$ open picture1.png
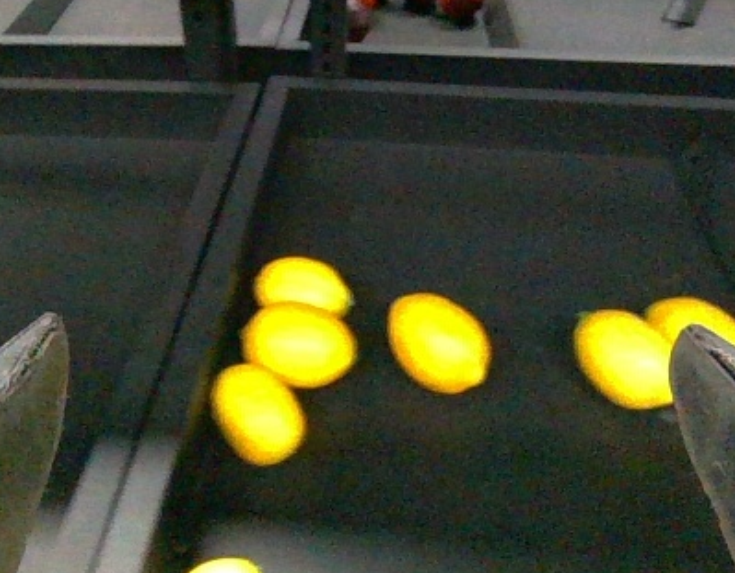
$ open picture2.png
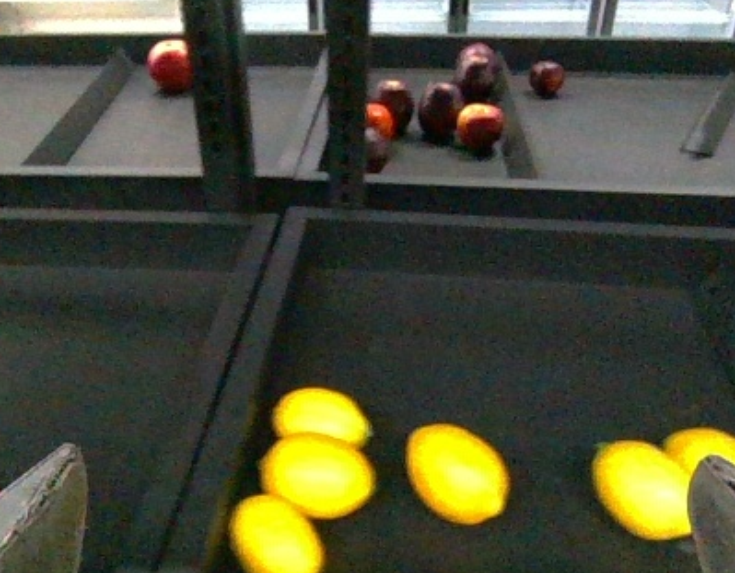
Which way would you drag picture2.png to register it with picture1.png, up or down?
Up
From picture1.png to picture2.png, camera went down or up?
Up
